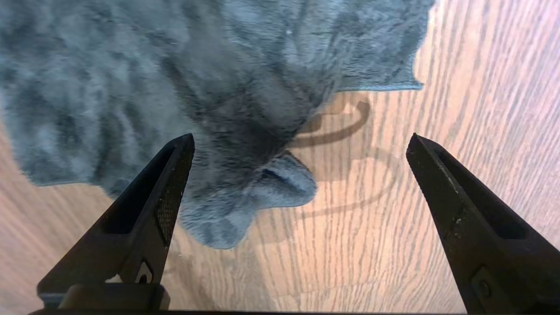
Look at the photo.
Which has the larger distance to the camera, the small dark grey-teal fuzzy cloth at (170, 80) or point (469, 80)? point (469, 80)
Does point (91, 90) lie farther from the camera than point (509, 79)? no
How far from the camera would you say point (205, 183) is? [centimeters] A rough figure will do. Digits only. 17
Next, the distance between point (488, 157) and the small dark grey-teal fuzzy cloth at (170, 80). [centimeters] A rough figure will do. Digits only. 24
Which one is closer up, point (488, 157) or point (124, 145)? point (124, 145)
Report the depth value at point (411, 214). [centimeters] A rough figure will do. Digits only. 25
